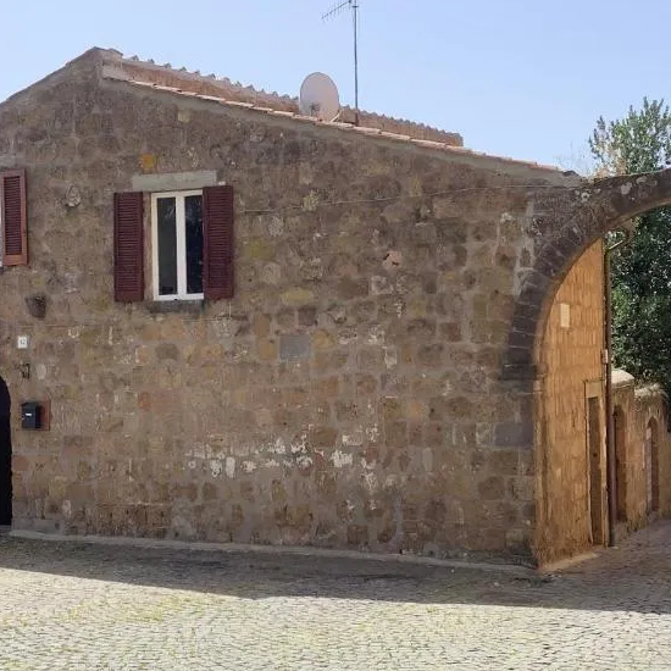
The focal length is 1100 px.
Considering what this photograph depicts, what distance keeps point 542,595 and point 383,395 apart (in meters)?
2.58

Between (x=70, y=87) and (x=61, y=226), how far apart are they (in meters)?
1.58

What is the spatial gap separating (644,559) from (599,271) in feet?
11.5

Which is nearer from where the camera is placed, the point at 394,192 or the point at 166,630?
the point at 166,630

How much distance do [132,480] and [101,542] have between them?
788mm

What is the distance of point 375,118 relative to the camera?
642 inches

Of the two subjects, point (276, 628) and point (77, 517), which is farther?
point (77, 517)

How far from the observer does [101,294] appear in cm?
1217

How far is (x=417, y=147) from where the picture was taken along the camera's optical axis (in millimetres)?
10531

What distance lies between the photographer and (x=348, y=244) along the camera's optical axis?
428 inches

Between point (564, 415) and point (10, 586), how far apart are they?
220 inches

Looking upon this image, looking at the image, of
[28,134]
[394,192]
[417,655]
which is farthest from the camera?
[28,134]

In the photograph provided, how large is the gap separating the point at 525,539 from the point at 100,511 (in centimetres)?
483

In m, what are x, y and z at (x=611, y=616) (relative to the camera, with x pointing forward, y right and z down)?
(8.18, 2.06, 2.09)

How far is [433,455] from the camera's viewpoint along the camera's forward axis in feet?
34.3

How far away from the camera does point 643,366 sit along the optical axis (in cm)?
1904

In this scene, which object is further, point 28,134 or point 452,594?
point 28,134

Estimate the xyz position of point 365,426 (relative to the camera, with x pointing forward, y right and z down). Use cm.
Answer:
(1078, 29, 89)

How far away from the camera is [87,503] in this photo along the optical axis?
12237mm

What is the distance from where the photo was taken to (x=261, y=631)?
777 centimetres

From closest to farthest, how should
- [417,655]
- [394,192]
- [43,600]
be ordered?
[417,655], [43,600], [394,192]

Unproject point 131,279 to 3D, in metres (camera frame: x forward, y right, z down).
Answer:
(11.95, -2.23, -0.61)

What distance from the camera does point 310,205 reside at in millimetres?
11065
